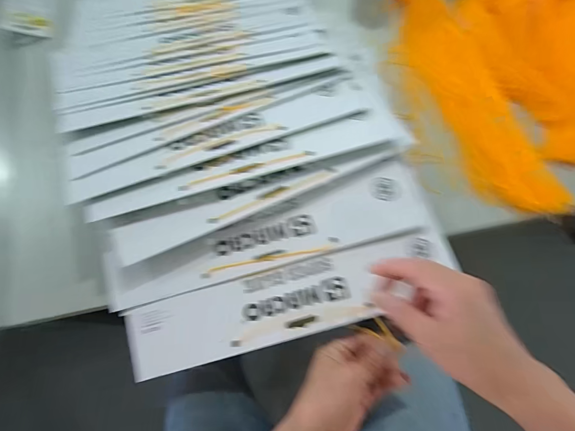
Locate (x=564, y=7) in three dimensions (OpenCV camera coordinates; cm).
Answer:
(37.1, -28.1, 49.7)

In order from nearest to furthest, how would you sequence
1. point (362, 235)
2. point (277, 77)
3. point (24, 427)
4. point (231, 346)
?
point (231, 346), point (362, 235), point (277, 77), point (24, 427)

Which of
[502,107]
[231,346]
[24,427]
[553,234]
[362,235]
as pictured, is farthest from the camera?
[553,234]

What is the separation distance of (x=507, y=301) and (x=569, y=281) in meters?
0.298

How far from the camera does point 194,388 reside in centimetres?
53.1

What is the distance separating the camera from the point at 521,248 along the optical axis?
1646mm

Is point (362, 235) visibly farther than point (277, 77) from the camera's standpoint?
No

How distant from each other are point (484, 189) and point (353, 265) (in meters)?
0.219

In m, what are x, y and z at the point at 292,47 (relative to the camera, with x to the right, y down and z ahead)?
(0.004, -0.230, 0.462)

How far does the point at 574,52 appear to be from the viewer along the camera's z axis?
19.20 inches

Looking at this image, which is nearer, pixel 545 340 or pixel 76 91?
pixel 76 91

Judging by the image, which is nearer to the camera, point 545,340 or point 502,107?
point 502,107

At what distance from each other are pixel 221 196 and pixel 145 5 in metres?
0.392

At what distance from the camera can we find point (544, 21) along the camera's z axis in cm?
51.0

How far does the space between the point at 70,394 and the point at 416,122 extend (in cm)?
154.3

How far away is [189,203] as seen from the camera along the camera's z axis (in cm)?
36.6

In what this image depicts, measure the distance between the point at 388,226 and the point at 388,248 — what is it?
0.083ft

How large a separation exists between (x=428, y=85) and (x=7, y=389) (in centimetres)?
153.2

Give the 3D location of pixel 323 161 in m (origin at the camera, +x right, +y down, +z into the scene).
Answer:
(0.040, -0.063, 0.393)

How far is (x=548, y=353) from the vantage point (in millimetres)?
1594

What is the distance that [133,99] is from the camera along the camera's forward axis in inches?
15.74

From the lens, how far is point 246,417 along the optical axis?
0.489m

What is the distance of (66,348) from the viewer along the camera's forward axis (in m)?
1.220
